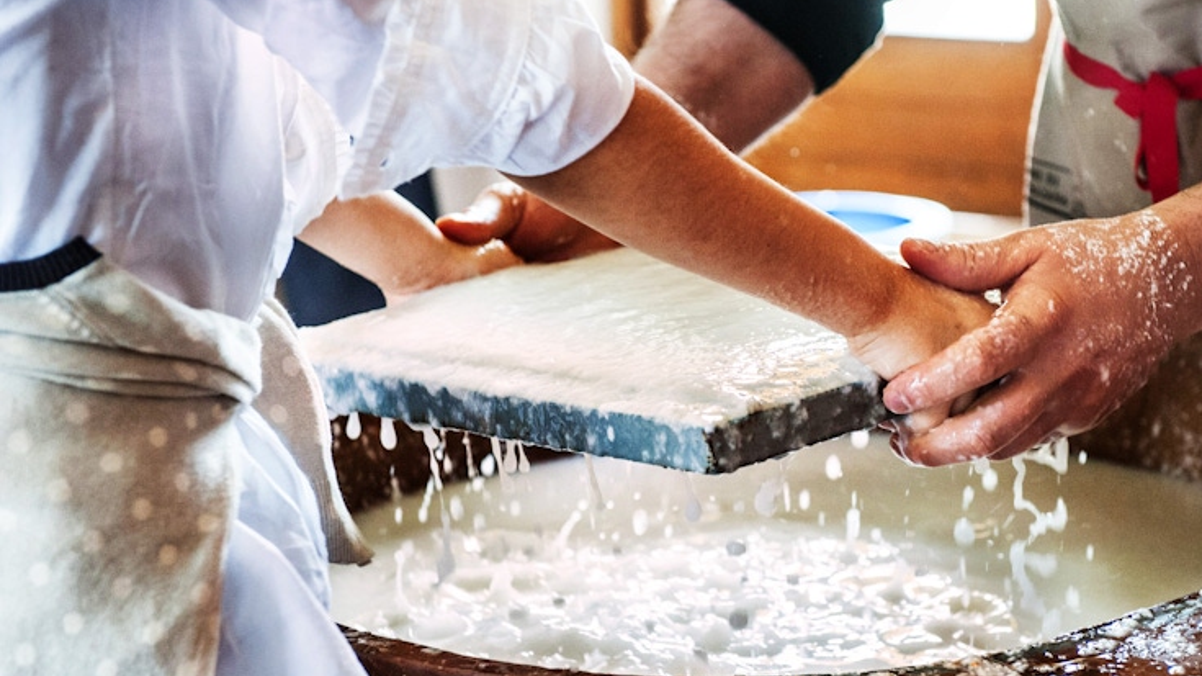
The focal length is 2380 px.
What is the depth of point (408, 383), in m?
1.376
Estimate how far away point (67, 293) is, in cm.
108.5
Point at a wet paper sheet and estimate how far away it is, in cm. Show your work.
Position in the image: (601, 364)
Edge pixels: (306, 344), (880, 383)
Size in the image = sqrt((880 - 306)^2 + (383 - 344)^2) = 575 px
Actual size: about 33.0 cm
Depth = focal length * actual size / size in the image = 2380 * 33.0 / 575 = 136.6 cm
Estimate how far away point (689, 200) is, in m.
1.194
